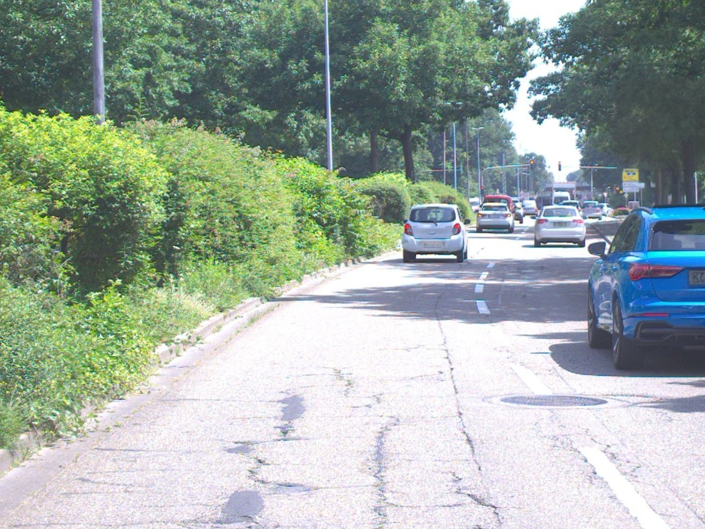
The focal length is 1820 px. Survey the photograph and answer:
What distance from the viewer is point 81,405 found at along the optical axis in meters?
12.2

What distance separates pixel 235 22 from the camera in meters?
75.9

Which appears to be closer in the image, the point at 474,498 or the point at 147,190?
the point at 474,498

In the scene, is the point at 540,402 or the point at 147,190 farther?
the point at 147,190

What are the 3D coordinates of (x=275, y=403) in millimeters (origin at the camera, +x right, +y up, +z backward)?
(-595, -1070, -14168)

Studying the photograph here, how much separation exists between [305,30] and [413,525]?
68422 millimetres

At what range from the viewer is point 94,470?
10.5 meters

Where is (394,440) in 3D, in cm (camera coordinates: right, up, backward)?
(28, -114, -1192)

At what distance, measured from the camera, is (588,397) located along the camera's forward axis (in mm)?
14664

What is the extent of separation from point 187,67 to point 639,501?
2420 inches

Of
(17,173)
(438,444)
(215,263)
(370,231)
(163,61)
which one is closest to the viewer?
(438,444)

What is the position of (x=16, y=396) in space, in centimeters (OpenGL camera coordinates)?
(-202, -79, -1102)

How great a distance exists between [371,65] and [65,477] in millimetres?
65422

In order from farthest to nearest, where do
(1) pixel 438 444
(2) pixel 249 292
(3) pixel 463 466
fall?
(2) pixel 249 292
(1) pixel 438 444
(3) pixel 463 466

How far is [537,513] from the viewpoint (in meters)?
9.18

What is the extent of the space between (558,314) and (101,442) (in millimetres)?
14224

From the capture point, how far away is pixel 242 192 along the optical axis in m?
29.2

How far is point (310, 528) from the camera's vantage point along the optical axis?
8.67 meters

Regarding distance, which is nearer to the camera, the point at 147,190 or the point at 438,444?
the point at 438,444

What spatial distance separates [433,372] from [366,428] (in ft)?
13.8

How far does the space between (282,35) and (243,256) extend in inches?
1898

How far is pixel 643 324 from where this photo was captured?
17006 mm

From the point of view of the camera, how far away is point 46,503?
370 inches
